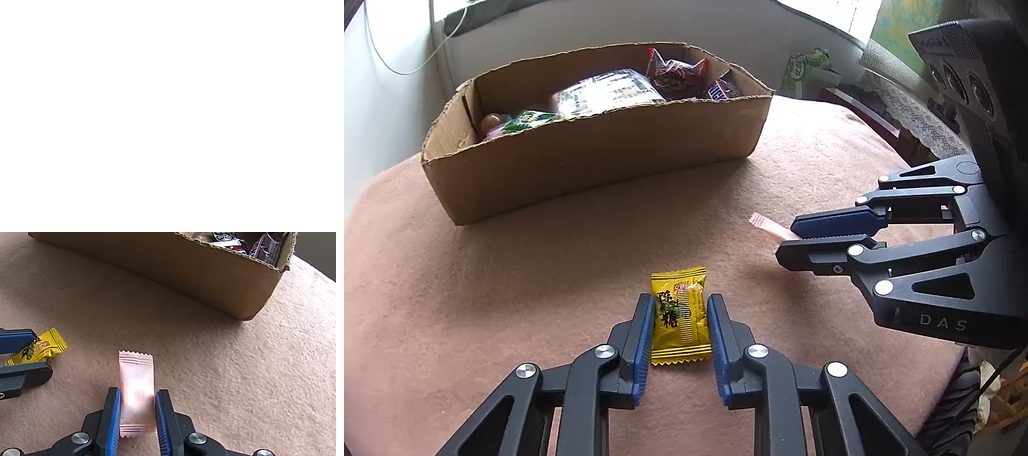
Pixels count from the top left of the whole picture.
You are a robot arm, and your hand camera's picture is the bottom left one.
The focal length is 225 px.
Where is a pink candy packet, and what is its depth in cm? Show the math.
Position in the image: (135, 391)
Edges: (137, 352), (137, 435)
Size in the image = 435 - 352 = 83 px
Real size ≈ 4.8 cm
Depth = focal length × real size / size in the image = 225 × 4.8 / 83 = 13.0 cm
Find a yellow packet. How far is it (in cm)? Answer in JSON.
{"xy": [41, 349], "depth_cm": 14.0}
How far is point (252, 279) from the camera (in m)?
0.123
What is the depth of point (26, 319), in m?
0.170
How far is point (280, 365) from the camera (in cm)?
14.9
